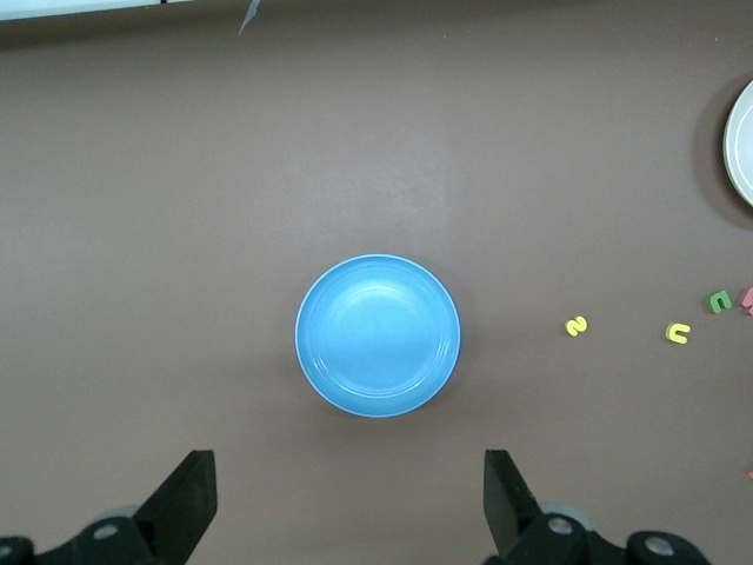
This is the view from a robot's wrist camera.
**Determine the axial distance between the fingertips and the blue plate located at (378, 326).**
about 0.399m

